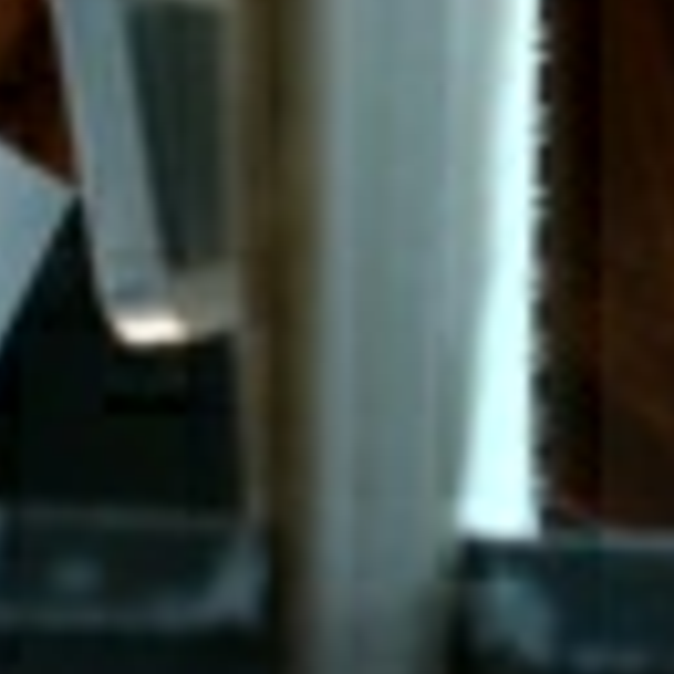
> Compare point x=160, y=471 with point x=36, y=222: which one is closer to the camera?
point x=36, y=222
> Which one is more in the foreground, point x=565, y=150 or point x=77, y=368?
point x=565, y=150
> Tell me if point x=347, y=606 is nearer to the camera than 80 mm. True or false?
true
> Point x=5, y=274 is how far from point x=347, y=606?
approx. 460 mm
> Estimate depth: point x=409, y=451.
approx. 62 mm
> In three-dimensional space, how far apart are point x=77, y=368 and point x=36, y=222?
approx. 77 mm
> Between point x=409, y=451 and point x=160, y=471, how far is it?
approx. 542 mm
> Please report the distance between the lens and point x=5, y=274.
approx. 510 mm
